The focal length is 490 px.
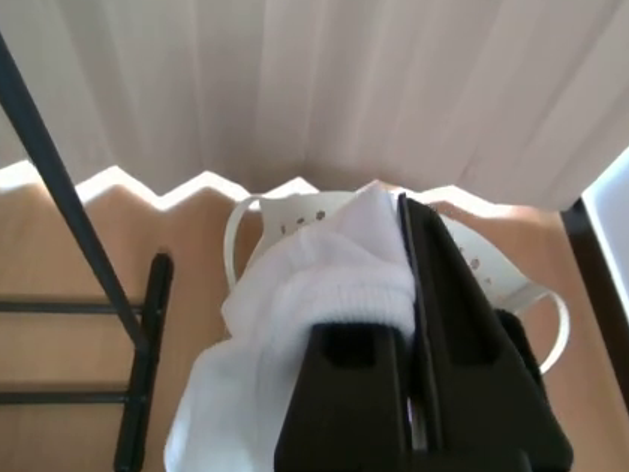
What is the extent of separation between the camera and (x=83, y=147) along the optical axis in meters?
1.015

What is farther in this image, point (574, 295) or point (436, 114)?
point (574, 295)

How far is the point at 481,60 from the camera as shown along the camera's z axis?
81.4 centimetres

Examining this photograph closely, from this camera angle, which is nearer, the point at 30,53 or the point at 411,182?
the point at 30,53

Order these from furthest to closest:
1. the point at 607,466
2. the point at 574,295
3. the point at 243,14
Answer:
1. the point at 574,295
2. the point at 607,466
3. the point at 243,14

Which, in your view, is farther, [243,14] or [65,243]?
[65,243]

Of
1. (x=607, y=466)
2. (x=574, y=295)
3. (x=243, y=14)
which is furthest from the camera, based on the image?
(x=574, y=295)

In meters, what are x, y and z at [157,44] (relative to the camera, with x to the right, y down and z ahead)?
(-0.247, -0.305, 0.797)

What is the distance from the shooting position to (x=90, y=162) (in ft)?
3.458

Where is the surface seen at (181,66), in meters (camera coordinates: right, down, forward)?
(-0.223, -0.288, 0.850)

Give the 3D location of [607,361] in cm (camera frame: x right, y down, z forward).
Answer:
(64.7, 27.9, 102.6)

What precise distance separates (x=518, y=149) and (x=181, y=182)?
730 mm

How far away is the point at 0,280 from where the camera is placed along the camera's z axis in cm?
97.4

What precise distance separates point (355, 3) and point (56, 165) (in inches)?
19.33

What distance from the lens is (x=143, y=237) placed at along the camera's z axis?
3.472ft

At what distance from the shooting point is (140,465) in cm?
81.6

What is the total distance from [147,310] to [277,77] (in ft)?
1.614

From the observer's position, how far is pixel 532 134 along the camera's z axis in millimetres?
966

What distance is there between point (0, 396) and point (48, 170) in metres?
0.577

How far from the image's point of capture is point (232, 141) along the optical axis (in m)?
0.998

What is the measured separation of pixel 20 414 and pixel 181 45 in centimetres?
66.7

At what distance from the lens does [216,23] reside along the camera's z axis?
77.9cm

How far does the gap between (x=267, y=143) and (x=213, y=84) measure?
0.160 meters
